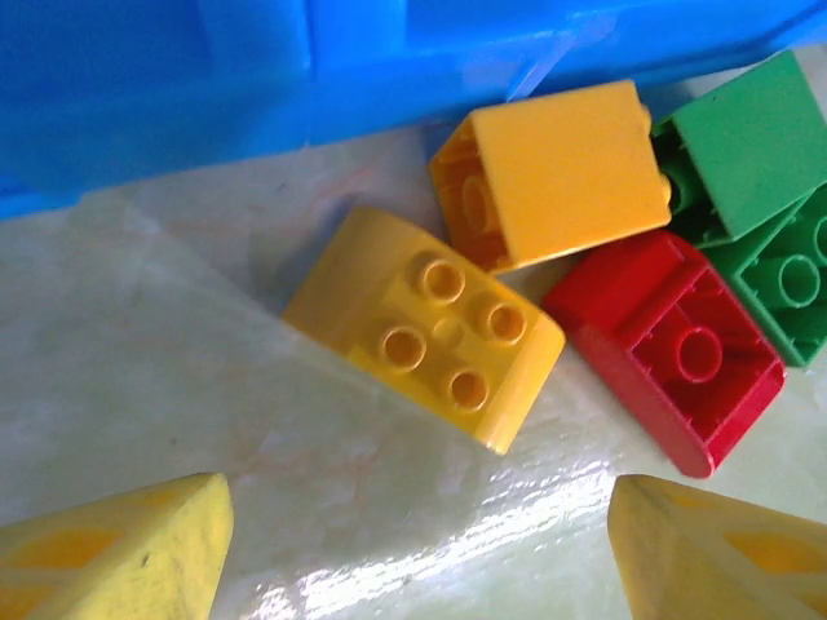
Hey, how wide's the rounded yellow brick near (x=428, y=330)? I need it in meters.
0.031
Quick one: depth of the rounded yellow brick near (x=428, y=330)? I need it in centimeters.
10.5
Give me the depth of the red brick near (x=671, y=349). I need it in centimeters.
11.9
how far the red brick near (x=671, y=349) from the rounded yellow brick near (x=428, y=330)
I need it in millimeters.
60
